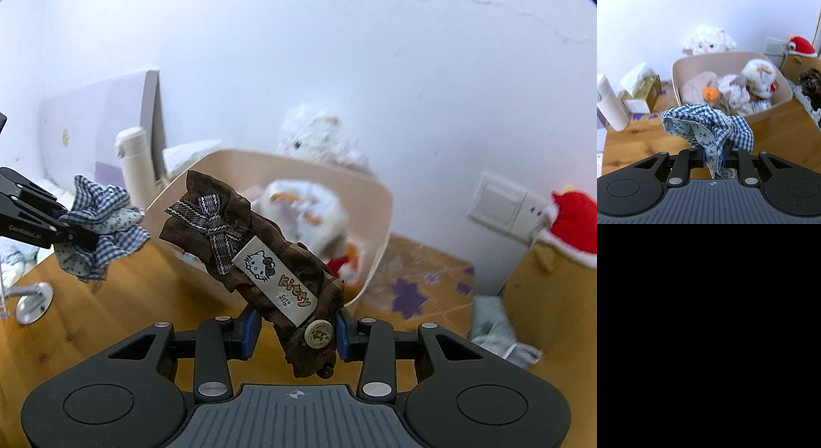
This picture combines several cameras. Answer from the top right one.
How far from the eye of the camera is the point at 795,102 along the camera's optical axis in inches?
16.12

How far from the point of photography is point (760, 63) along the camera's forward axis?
27.9 centimetres

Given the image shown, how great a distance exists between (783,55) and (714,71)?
0.41 m

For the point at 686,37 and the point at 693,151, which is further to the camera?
the point at 686,37

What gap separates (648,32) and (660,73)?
0.17 metres

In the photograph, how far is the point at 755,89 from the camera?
32.8cm

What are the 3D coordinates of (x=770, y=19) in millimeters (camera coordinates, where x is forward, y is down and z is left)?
(375, -383, -249)

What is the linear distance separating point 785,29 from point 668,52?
51.7cm

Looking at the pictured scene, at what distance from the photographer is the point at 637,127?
1.130 feet

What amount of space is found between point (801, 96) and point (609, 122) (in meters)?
0.66

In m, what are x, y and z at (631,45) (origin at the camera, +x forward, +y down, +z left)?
(0.342, -0.232, 0.273)

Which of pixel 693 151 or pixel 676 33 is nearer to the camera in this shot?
pixel 693 151

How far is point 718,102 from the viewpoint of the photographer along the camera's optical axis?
1.004ft

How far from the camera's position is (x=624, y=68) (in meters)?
0.39

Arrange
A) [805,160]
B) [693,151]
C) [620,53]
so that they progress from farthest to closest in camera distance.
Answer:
[620,53] > [805,160] > [693,151]

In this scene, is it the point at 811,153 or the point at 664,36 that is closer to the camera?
the point at 811,153

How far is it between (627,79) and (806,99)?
63.6 cm

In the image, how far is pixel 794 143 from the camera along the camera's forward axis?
0.975ft

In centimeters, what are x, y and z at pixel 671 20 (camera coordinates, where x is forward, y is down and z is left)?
(32.5, -30.0, 12.3)

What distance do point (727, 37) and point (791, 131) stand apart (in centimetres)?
36.1

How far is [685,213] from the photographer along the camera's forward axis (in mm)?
39

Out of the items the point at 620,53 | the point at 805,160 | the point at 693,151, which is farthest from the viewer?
the point at 620,53

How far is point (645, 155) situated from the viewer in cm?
28.8
